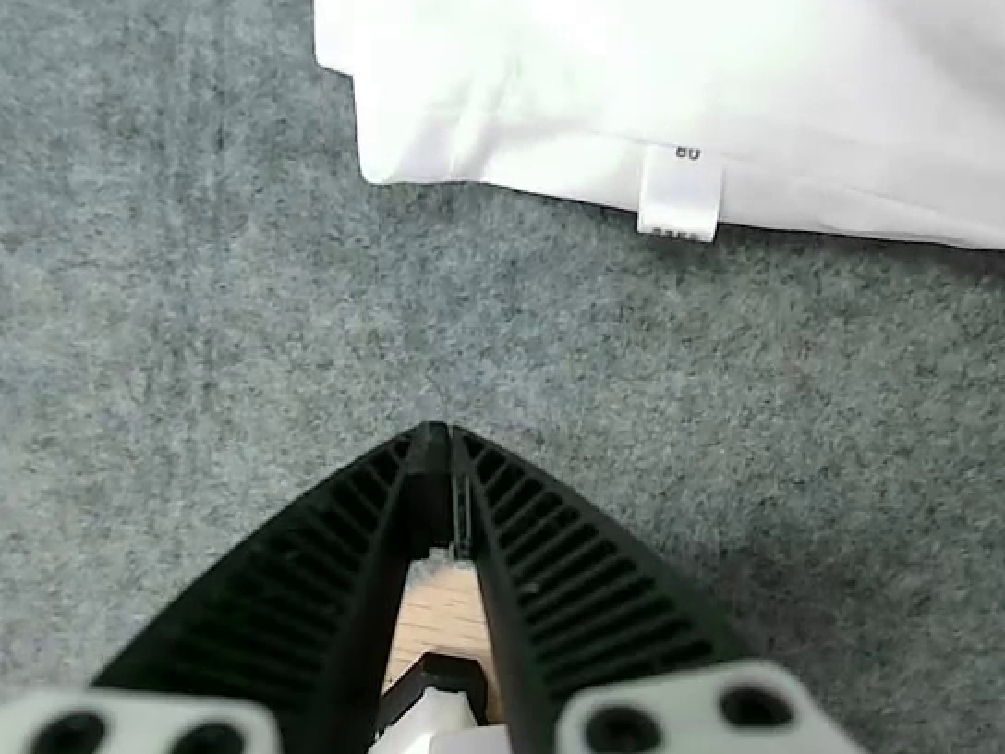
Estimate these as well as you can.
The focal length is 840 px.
3 centimetres wide hole, the small white tag pass or not
(Y/N) -> Y
